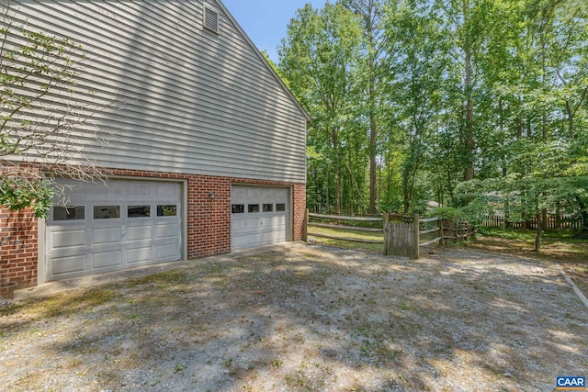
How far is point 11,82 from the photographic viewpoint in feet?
13.1

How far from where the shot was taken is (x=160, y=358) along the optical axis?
281 centimetres

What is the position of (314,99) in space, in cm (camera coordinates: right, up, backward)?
(162, 758, -2042)

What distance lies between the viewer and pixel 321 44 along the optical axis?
19781 millimetres

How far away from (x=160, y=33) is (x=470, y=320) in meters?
8.64

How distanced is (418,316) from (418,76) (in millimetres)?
15489

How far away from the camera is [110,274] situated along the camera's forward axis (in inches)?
223

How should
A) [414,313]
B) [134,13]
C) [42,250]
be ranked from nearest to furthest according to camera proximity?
[414,313]
[42,250]
[134,13]

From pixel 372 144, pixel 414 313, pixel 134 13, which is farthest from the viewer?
pixel 372 144

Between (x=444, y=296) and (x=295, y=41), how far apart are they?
2141 centimetres

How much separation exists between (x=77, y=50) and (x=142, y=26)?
160cm

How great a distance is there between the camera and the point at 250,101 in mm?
8359

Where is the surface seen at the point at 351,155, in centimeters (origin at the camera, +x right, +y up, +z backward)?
(525, 370, -2377)

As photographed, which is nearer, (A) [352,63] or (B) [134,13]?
(B) [134,13]

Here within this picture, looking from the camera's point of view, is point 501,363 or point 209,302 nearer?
point 501,363

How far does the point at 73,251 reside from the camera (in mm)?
5281

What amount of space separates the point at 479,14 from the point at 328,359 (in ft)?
59.6

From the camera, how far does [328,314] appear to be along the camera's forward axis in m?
3.96

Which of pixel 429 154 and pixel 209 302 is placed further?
pixel 429 154

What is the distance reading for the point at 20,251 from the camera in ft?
15.0

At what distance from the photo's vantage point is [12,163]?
4.29 meters

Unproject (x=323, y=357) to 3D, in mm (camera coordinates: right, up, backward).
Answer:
(329, -1780, -2861)

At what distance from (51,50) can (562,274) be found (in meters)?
12.2
